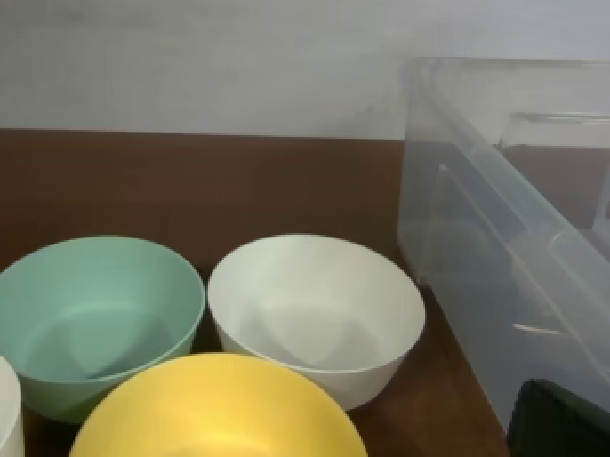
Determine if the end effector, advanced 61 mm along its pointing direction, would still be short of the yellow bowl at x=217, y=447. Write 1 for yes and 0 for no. 1
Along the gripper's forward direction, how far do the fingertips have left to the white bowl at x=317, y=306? The gripper's remaining advance to be level with the white bowl at x=317, y=306 is 242 mm.
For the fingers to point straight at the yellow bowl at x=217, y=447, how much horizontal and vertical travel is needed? Depth aside, aligning with the yellow bowl at x=217, y=447 needs a move of 11 mm left and 157 mm down.
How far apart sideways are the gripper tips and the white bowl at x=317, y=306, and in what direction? Lining my fingers up with the white bowl at x=317, y=306 takes a sideways move of 50 mm right.
